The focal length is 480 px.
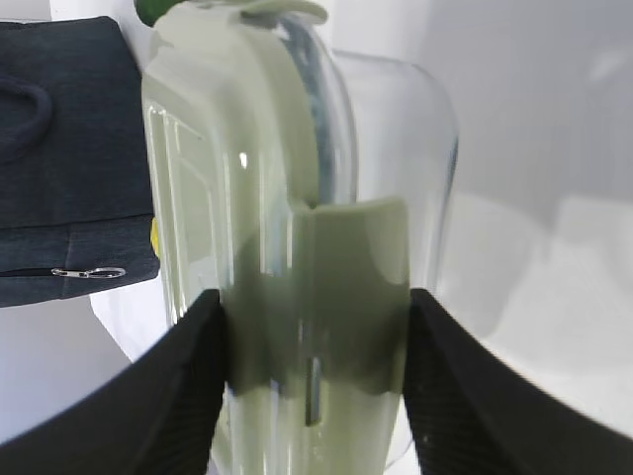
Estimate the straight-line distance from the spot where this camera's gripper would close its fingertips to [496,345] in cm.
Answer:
7.8

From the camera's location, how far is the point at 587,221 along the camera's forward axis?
0.441 feet

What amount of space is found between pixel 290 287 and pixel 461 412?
36 mm

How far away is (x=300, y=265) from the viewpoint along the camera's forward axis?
8.9cm

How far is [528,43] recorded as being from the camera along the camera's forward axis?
14.0 centimetres

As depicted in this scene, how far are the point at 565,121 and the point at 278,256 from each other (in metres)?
0.094

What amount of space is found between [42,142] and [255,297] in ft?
1.044

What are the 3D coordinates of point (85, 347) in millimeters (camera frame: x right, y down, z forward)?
(-503, 277, 1056)

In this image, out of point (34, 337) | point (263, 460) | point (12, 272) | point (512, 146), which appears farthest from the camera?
point (34, 337)

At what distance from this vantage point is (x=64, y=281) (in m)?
0.378

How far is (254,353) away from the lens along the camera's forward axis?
0.341ft

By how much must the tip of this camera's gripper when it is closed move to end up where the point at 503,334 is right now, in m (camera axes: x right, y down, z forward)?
(0.063, 0.013, 0.041)

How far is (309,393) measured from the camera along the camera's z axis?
0.321 feet

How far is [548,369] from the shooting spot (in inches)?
5.96

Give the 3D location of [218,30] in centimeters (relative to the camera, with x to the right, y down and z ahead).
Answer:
(-2.1, -4.0, 10.3)

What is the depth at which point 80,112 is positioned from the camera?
374 millimetres

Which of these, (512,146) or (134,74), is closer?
(512,146)

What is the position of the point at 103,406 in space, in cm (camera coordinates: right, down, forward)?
(-3.1, 2.7, 7.1)

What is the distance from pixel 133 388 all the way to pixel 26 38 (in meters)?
0.434

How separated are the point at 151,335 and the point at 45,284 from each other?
0.648 feet

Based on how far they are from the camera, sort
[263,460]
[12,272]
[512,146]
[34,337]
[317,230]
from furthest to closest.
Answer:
1. [34,337]
2. [12,272]
3. [512,146]
4. [263,460]
5. [317,230]

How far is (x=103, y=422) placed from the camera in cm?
6.7

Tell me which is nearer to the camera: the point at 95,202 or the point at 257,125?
the point at 257,125

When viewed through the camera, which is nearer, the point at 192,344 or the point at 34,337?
the point at 192,344

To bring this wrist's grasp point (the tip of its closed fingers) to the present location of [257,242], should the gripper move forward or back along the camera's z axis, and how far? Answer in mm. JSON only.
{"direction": "back", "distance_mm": 25}

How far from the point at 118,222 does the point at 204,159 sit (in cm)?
27.7

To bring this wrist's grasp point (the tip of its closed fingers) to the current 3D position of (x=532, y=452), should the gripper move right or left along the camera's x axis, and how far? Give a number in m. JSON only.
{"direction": "right", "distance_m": 0.027}
